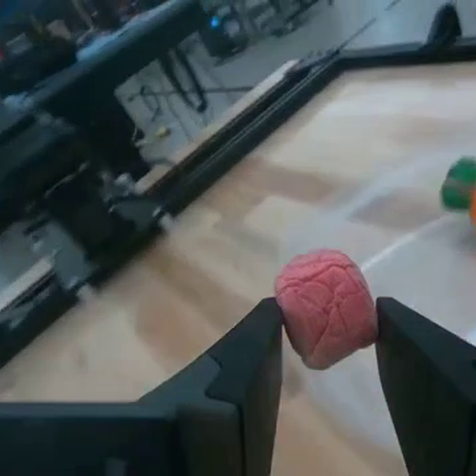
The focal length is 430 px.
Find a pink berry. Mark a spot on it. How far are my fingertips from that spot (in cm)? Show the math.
Where the fingertips would meet: pixel (331, 314), depth ≈ 10.9 cm
Pink berry: pixel (324, 306), depth ≈ 9.6 cm
Ahead = object depth - fingertip depth = 9.6 - 10.9 = -1.3 cm
Right of the fingertips ≈ -0.3 cm
Down from the fingertips ≈ -0.4 cm
Straight-line distance = √(ahead² + right² + down²) = √((-1.3)² + (-0.3)² + (-0.4)²) = 1.4 cm
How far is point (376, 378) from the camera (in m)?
0.23
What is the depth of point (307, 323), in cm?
9.5
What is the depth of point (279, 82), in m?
0.59
